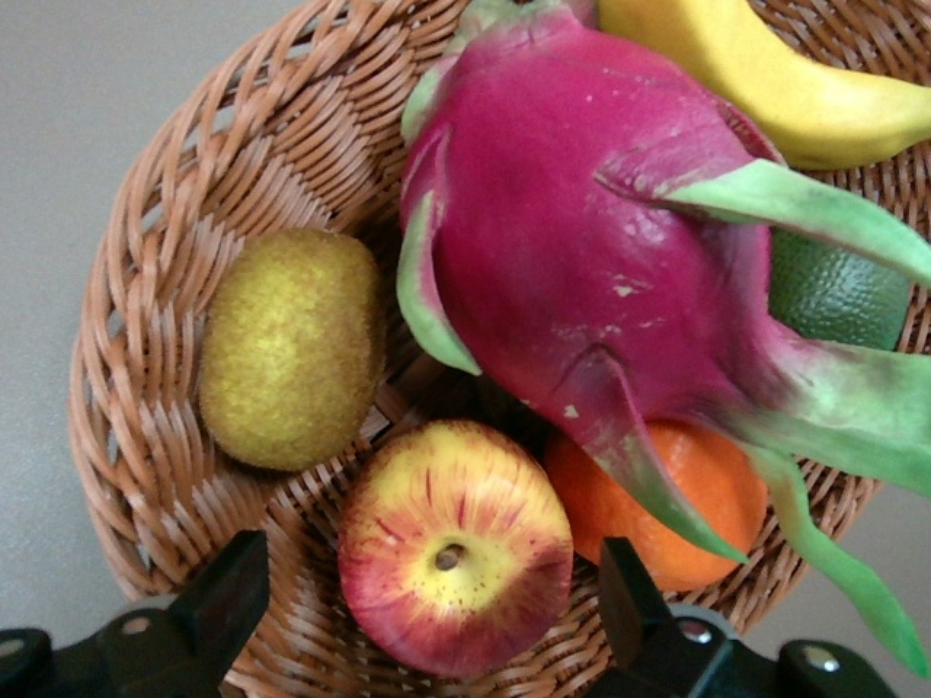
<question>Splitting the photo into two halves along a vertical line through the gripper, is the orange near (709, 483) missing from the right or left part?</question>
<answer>left</answer>
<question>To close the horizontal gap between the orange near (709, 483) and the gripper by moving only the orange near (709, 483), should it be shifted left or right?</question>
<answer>left</answer>
